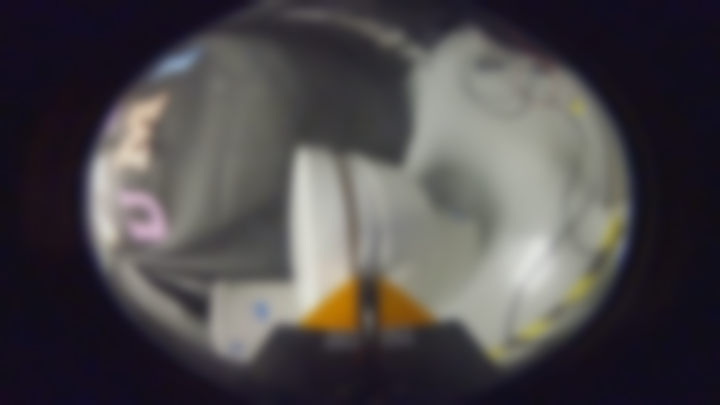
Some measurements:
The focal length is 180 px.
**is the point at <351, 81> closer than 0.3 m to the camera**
no

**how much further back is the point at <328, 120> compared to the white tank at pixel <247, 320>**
I'd say 0.226 m.

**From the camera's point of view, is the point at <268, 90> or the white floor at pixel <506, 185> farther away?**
The point at <268, 90>, by depth.

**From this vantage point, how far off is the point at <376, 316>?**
0.086 m.

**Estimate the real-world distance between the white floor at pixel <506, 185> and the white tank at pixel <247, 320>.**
Around 0.740 m, point to point.

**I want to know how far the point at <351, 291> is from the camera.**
Roughly 0.114 m from the viewpoint.

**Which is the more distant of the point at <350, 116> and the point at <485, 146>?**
The point at <350, 116> lies farther out.

